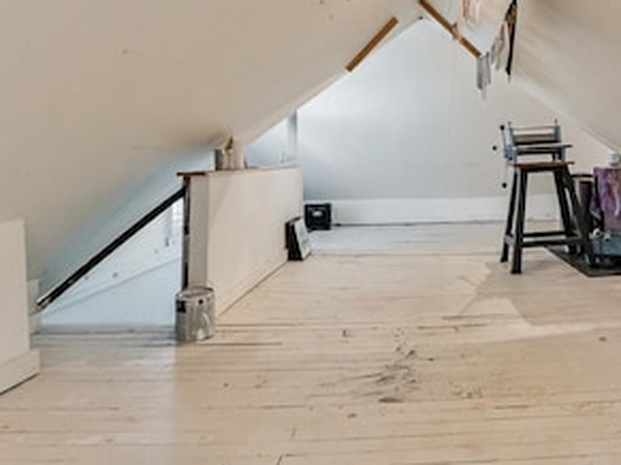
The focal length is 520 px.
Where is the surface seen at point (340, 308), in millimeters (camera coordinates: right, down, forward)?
(235, 451, 3402)

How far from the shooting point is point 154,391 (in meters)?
2.47

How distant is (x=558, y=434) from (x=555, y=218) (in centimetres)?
549

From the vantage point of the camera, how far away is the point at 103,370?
2.81 m

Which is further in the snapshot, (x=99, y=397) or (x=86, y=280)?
(x=86, y=280)

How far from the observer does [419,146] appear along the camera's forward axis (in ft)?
22.9

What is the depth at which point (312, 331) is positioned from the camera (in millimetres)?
3002

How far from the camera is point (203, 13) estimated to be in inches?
89.8

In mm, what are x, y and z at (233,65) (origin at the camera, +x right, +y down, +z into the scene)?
(-386, -943, 2996)

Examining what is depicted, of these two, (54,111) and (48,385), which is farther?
(48,385)

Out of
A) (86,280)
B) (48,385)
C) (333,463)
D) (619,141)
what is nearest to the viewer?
(333,463)

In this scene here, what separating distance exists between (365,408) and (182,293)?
1411 mm

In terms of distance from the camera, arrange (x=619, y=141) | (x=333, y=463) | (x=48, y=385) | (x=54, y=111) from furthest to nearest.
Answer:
(x=619, y=141), (x=48, y=385), (x=54, y=111), (x=333, y=463)

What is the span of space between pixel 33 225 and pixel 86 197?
0.28 meters

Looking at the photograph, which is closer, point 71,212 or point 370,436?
point 370,436

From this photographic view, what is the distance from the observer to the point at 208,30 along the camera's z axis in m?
2.44

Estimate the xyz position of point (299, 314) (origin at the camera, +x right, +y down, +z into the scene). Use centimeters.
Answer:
(-1, 47, 334)

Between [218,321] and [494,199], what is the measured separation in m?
4.86

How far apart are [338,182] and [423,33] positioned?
2.35 metres

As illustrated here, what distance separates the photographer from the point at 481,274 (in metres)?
3.97

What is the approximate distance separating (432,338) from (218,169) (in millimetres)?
1914

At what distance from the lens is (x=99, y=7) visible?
1771 mm

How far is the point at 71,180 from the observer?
2.80 m
